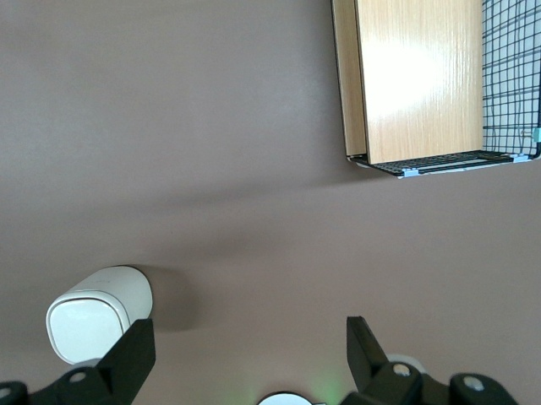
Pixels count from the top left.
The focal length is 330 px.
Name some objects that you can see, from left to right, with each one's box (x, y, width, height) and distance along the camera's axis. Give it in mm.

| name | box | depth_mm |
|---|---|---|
| white round object | [46, 267, 106, 97] | 527 |
| light wooden board | [332, 0, 35, 156] | 531 |
| light wooden board | [355, 0, 127, 164] | 455 |

